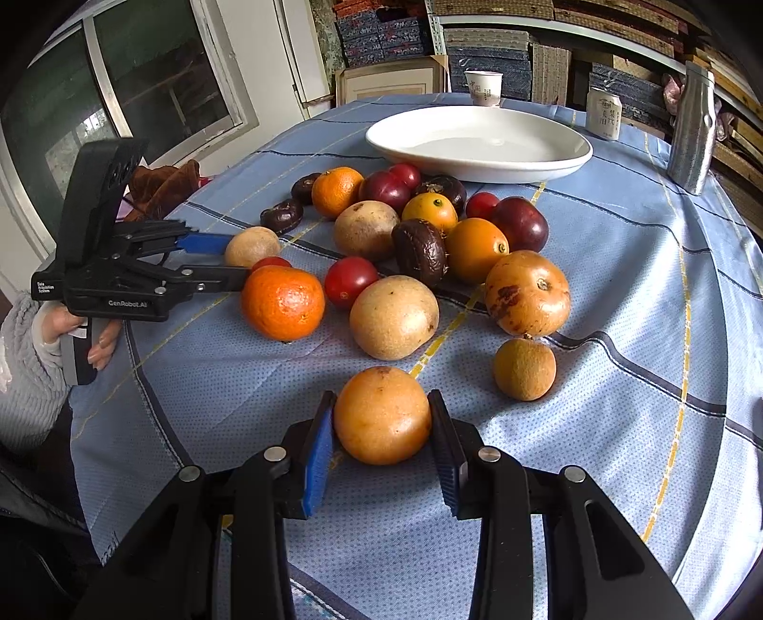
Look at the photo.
the round tan fruit @ (x=382, y=418) broader than 6 cm
(Y/N) Answer: N
The round tan fruit @ (x=382, y=418) — depth? Reply in plain English. Answer: It's roughly 9.8 cm from the lens.
For the log: distance between the white plate @ (x=467, y=143) and the paper cup @ (x=483, y=82)? Reply in plain English. Answer: Approximately 23.2 cm.
